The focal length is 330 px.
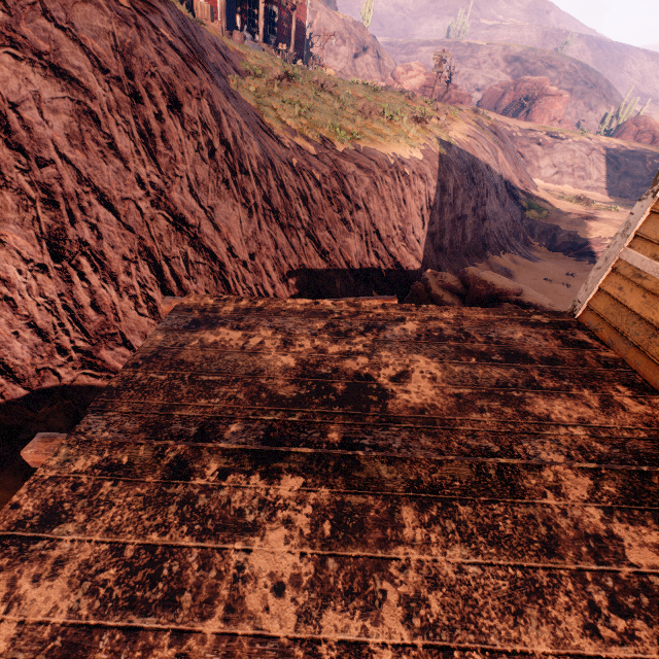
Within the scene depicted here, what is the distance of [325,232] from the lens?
10984 millimetres

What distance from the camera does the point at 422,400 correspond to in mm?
2533

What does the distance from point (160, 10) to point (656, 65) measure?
121 m

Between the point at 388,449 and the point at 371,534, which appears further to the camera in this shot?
the point at 388,449

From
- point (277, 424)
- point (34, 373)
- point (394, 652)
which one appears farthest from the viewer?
point (34, 373)

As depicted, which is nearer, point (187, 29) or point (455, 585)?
point (455, 585)

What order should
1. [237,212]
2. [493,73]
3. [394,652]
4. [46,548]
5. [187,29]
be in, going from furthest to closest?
[493,73], [187,29], [237,212], [46,548], [394,652]

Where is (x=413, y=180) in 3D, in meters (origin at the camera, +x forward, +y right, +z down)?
(13.33, 3.39, -6.02)

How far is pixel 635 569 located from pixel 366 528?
1332mm

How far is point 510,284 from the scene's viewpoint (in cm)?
1048

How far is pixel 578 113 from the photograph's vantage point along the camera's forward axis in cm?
5825

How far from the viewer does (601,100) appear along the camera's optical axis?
59.6m

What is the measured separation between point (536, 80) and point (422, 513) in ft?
203

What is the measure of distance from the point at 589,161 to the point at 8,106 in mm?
47950

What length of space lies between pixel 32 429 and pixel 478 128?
29.4 metres

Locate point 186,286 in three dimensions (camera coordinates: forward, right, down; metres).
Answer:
(8.06, -3.49, -1.05)

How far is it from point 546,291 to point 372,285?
9443 mm

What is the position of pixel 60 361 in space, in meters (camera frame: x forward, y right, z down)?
(6.62, -5.41, 0.65)

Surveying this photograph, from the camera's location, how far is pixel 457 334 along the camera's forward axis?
3299 millimetres

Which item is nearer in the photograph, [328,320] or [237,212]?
[328,320]

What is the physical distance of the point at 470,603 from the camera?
1489 mm

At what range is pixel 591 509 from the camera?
1.89 meters

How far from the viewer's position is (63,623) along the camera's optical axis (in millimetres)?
1390
